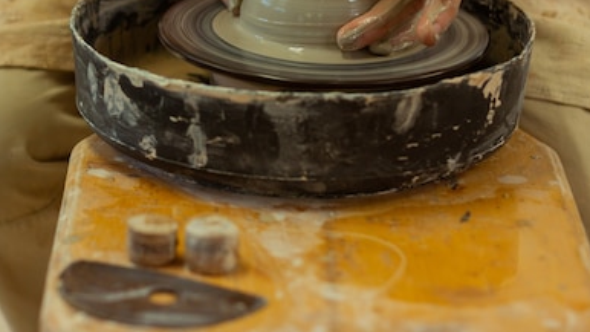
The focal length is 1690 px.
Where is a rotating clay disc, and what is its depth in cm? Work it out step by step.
Pixel: (306, 61)
Opposite edges: (159, 37), (471, 65)
Size in the image = √((471 - 159)² + (65 - 37)²) = 313 px
Actual size ≈ 26.4 cm
Distance = focal length · actual size / size in the image = 1690 · 26.4 / 313 = 142.5 cm
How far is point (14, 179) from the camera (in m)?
1.60
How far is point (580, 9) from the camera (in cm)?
157.6
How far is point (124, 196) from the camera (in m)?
1.34
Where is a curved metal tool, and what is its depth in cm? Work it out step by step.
Pixel: (150, 297)
Opposite edges: (60, 285), (263, 305)
Size in the image = √((263 - 60)² + (305 - 285)²) = 204 px
Actual size ≈ 14.6 cm
Distance = focal length · actual size / size in the image = 1690 · 14.6 / 204 = 121.0 cm
